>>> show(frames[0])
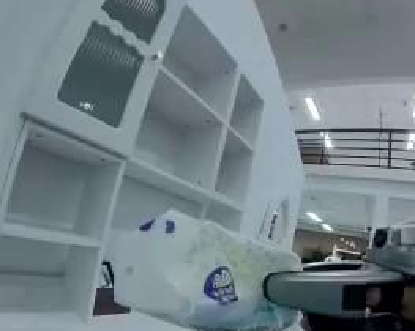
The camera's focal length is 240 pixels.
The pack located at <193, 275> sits 12 cm from the camera.
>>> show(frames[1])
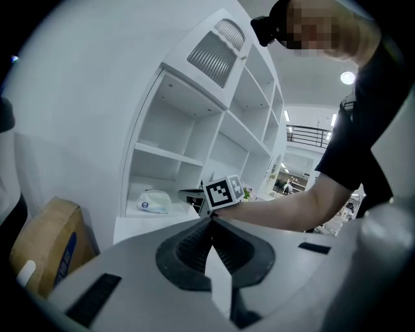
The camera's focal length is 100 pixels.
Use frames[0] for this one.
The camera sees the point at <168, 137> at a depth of 109 cm.
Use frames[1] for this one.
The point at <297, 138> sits 331 cm from the camera.
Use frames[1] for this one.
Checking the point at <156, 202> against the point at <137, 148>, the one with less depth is the point at <137, 148>.
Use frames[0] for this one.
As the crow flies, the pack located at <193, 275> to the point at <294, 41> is 591 cm.
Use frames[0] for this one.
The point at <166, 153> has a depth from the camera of 108 cm.
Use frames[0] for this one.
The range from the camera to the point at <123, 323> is 63 cm.
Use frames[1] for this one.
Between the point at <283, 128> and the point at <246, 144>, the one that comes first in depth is the point at <246, 144>.
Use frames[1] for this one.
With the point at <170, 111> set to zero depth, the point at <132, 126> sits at -24 cm.
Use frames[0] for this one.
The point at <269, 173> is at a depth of 193 cm.
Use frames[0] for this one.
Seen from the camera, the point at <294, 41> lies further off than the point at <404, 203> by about 157 cm.
